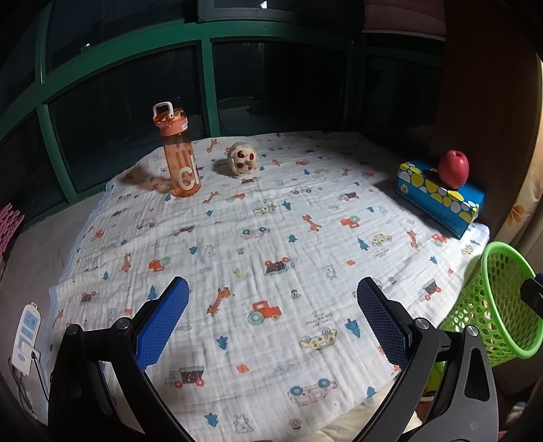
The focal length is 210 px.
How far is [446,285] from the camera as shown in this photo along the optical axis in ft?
0.834

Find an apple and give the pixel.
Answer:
(452, 169)

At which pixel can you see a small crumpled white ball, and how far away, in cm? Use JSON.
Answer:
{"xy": [242, 158], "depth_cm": 51.7}

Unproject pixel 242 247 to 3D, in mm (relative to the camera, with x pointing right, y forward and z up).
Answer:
(-54, 360, -48)

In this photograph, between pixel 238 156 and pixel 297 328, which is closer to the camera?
pixel 297 328

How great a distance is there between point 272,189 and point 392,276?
12.78 inches

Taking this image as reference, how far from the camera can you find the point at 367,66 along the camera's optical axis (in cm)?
66.6

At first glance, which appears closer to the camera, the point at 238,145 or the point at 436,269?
the point at 436,269

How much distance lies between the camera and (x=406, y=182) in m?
0.430

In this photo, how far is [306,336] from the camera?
9.23 inches

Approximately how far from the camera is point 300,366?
0.202m

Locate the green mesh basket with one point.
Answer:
[499, 302]

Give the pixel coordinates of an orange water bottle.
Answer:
(176,154)

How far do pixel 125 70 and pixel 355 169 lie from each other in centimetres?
78.9

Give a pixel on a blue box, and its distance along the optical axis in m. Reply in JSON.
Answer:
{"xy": [441, 200], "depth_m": 0.347}

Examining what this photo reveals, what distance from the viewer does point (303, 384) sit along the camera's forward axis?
18.3 cm

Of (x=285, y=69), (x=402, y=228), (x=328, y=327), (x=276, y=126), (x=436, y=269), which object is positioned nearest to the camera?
(x=328, y=327)

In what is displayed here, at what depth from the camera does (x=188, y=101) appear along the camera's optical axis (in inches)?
22.09

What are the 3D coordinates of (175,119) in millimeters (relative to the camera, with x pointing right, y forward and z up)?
(-208, 377, 213)

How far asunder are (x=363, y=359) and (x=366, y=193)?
387 mm

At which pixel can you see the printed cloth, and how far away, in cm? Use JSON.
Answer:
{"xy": [258, 244], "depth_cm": 36.3}

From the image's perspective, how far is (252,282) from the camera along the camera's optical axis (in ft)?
0.998

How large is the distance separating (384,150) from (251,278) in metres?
0.725
